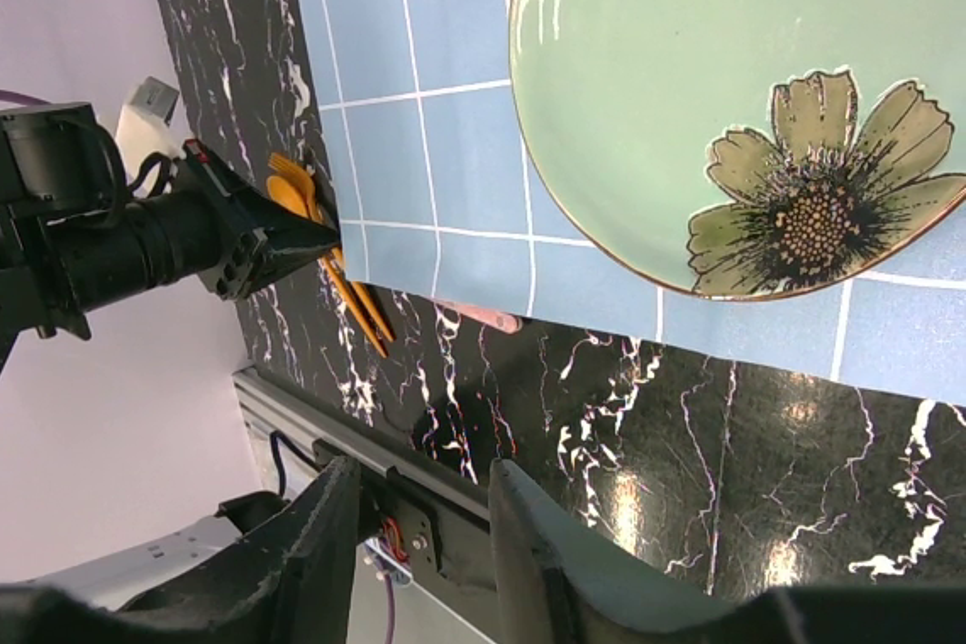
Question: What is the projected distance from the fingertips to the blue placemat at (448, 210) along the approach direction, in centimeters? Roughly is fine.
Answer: About 27 cm

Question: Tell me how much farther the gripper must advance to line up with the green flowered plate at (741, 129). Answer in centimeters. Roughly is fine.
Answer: About 16 cm

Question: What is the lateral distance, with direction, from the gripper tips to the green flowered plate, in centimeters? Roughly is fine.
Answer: Right: 12 cm

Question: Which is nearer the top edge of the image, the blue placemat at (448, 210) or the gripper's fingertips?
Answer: The blue placemat at (448, 210)

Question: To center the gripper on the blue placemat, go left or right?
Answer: Right

